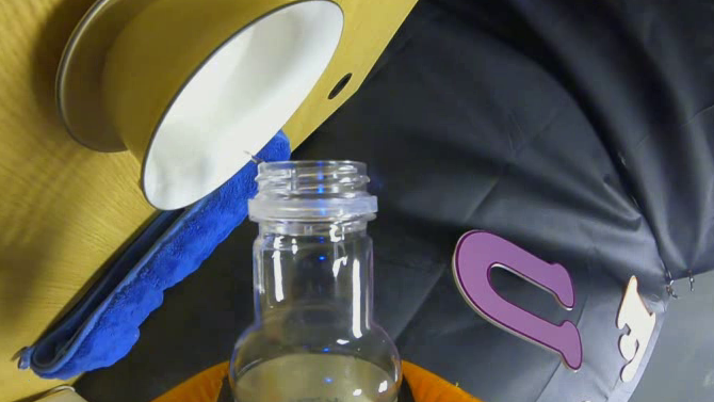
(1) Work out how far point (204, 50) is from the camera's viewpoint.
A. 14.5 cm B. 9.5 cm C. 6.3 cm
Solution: C
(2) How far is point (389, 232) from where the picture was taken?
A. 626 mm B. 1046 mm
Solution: A
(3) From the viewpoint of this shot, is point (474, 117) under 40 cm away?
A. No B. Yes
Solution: A
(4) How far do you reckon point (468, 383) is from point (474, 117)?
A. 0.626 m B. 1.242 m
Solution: A
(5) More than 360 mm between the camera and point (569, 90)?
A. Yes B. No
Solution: A
